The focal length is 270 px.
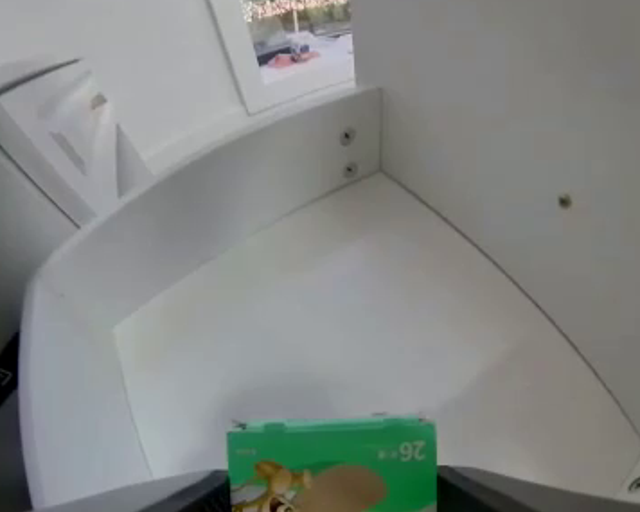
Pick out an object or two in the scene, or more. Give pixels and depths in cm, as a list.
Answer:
- open white desk drawer (353, 322): 17.7 cm

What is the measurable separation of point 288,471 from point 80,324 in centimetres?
20.1

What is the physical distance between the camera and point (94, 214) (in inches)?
7.54

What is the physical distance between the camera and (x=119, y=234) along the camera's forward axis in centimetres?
17.6

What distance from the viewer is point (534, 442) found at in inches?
4.28

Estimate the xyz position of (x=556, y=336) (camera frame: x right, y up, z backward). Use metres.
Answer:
(0.165, -0.046, -0.146)

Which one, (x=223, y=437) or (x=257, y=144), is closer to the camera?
(x=223, y=437)

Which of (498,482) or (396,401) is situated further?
(396,401)

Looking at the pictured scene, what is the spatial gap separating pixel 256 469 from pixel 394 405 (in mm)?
105

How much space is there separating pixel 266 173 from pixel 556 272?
213 mm

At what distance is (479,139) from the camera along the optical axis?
159 millimetres

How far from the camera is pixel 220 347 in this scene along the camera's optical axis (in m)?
0.181

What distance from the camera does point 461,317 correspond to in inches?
6.56

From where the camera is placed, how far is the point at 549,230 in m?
0.137

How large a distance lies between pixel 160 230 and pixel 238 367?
4.58 inches

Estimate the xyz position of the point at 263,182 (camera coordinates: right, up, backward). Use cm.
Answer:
(-4.4, 5.8, -21.6)

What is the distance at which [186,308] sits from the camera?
20.7 centimetres

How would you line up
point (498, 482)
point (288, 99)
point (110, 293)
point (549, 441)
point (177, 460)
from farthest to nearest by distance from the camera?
point (288, 99) → point (110, 293) → point (177, 460) → point (549, 441) → point (498, 482)
